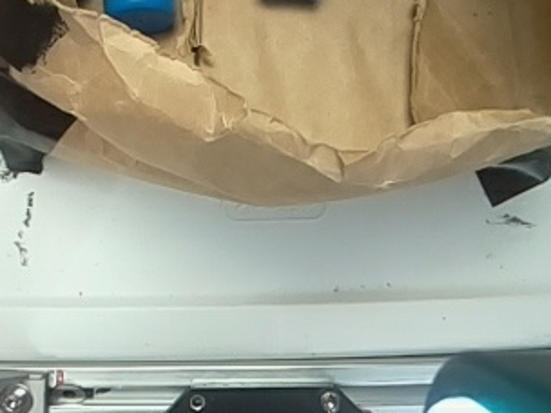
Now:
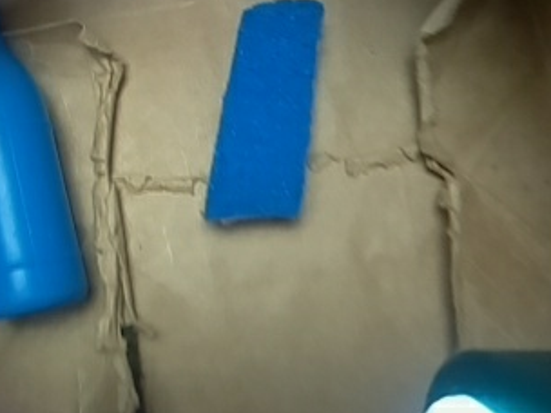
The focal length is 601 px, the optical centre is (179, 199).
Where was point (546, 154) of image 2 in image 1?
out of view
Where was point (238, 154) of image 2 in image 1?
out of view
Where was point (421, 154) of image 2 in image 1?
out of view
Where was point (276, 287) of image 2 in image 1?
[296, 46]
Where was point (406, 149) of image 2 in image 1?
out of view
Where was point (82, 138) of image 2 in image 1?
out of view
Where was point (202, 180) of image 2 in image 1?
out of view
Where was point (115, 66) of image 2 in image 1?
out of view
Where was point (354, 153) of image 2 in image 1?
out of view
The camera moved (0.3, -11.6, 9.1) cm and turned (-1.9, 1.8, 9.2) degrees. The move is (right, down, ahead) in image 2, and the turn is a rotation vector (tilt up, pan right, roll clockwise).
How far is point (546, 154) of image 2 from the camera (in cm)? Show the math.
Match in image 1: out of view, so can't triangulate
Depth by eye ≈ 19.2 cm
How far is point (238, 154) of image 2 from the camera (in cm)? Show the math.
Match in image 1: out of view, so can't triangulate
Depth by eye ≈ 17.6 cm
